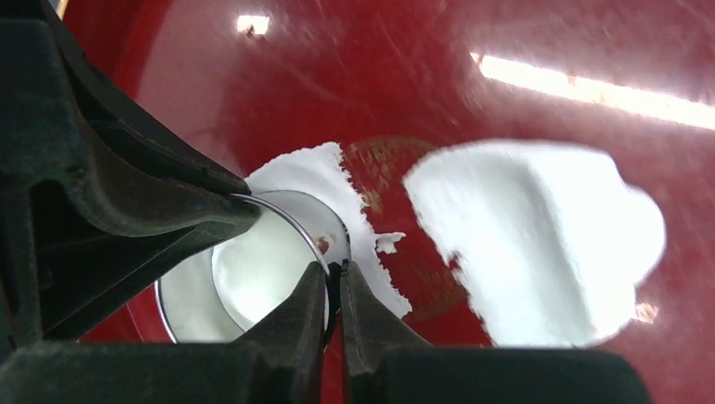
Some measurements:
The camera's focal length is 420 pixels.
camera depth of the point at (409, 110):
15.0 cm
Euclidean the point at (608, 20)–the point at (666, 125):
3.6 cm
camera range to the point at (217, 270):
17.2 cm
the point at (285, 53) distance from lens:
16.1 cm
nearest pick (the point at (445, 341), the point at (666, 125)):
The point at (666, 125)
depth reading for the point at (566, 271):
13.9 cm
